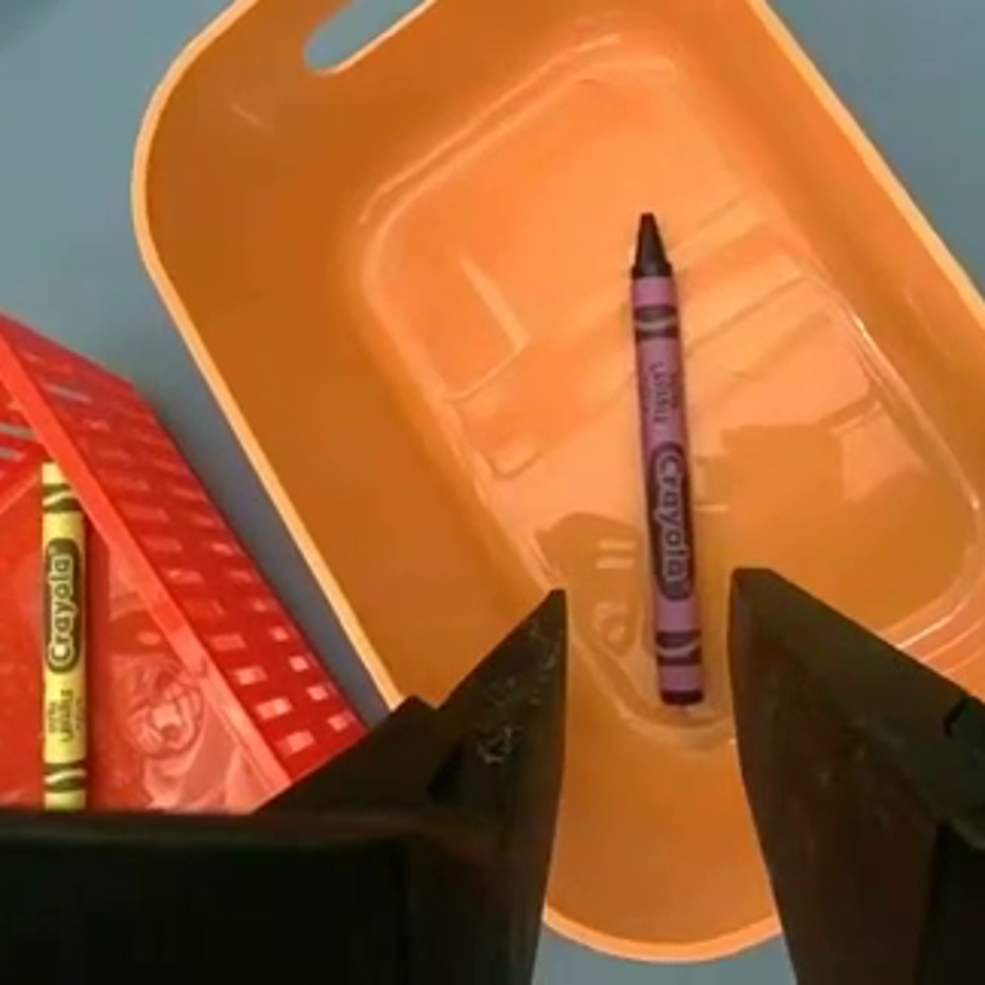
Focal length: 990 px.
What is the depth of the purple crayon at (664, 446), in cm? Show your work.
Actual span ≈ 9.3 cm
Edge pixels: (648, 214), (683, 702)
Span in pixels = √((683 − 648)² + (702 − 214)²) = 489 px
Depth = focal length × actual span ÷ span in pixels = 990 × 9.3 ÷ 489 = 18.8 cm
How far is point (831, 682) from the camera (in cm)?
7.7
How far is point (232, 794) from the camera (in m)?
0.213
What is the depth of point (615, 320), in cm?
19.6
